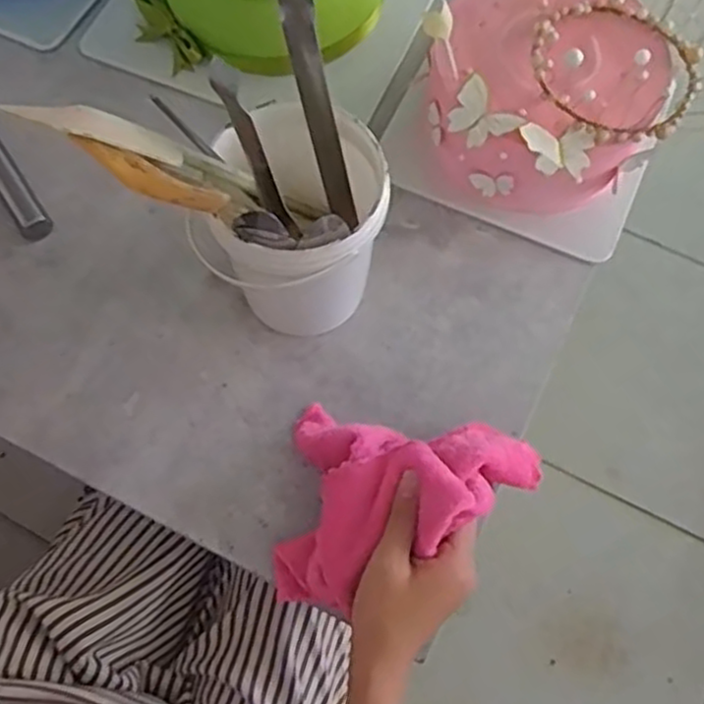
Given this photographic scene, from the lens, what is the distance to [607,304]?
1063 millimetres

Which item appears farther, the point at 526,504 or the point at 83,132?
the point at 526,504

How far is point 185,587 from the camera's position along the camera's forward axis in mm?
575

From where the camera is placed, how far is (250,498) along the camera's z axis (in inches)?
19.90

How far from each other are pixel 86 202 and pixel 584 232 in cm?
40.2

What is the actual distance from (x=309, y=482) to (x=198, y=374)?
117 mm

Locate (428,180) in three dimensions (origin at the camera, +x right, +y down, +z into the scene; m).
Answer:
(0.060, -0.136, 0.576)

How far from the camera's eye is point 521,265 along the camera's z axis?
574 mm

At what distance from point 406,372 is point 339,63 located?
11.82 inches

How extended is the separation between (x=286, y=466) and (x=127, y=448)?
11.4cm

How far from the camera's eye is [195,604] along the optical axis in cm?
58.0

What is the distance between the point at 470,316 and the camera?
0.56m

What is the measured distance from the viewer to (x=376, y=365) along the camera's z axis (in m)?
0.54

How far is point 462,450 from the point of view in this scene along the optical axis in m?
0.46

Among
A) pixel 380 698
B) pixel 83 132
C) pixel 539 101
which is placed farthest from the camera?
pixel 539 101

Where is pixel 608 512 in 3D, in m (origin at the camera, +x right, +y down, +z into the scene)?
(0.331, 0.208, 0.939)

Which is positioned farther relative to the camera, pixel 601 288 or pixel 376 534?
pixel 601 288

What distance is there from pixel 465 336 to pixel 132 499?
0.27 m

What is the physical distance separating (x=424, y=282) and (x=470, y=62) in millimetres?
167

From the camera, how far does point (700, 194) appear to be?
1130 mm

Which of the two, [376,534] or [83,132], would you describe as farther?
[376,534]

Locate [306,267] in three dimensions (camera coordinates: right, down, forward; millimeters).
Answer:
(-27, -49, 425)

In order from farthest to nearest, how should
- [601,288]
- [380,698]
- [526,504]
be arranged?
1. [601,288]
2. [526,504]
3. [380,698]
